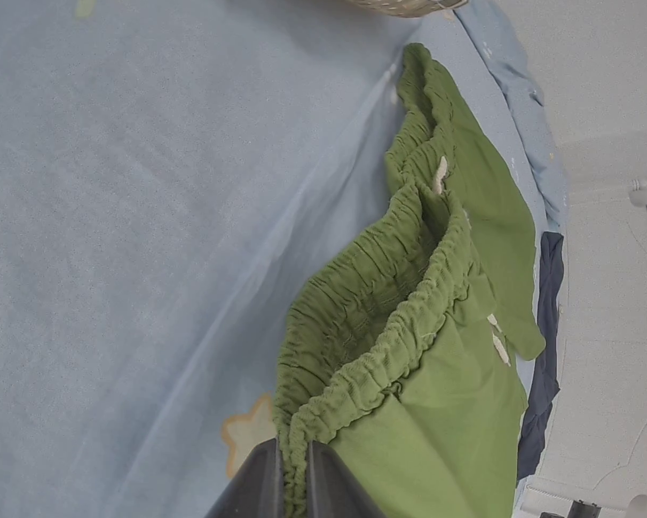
From the viewpoint of this shot, is the spot at 68,304 under 3 centimetres away? (yes/no) no
Need depth of the spot at 118,281 from the camera. 7.7 centimetres
Quick check: how far is the spot at 68,304 from the spot at 127,457? 5.8 centimetres
Find the distance between the spot at 68,276 and the camera. 6.6 centimetres
Which is the closer of the two, the spot at 127,457 or the spot at 327,223? the spot at 127,457
how far away is the spot at 132,461 from the camera in this shot 6.8 centimetres
In this image, is the spot at 81,106 over 3 centimetres away from the camera? (yes/no) yes
